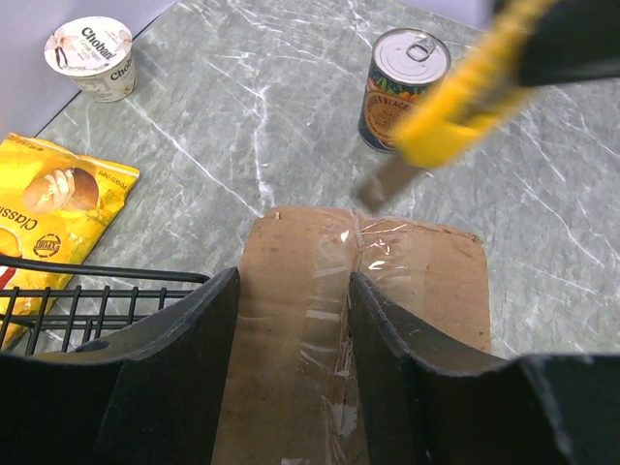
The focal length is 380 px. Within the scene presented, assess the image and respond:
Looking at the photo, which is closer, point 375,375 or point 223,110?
point 375,375

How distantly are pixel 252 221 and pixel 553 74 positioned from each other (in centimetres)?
34.6

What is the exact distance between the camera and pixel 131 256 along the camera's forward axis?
15.14 inches

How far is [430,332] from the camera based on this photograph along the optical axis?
87 mm

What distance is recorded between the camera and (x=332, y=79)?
19.09 inches

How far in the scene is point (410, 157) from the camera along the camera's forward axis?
109 millimetres

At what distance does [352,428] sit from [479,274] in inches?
3.02

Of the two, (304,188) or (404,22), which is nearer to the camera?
(304,188)

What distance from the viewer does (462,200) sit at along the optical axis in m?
0.417

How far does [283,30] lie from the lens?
520 mm

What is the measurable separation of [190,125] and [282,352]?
0.381 m

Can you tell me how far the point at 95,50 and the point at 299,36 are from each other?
0.837 feet

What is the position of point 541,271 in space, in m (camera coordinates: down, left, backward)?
(0.038, -0.238, -0.385)

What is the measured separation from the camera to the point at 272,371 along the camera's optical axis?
0.449ft

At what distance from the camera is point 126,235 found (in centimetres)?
39.4

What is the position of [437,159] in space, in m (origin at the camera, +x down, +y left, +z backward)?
(-0.022, -0.037, -0.108)

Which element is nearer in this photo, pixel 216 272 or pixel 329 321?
pixel 329 321
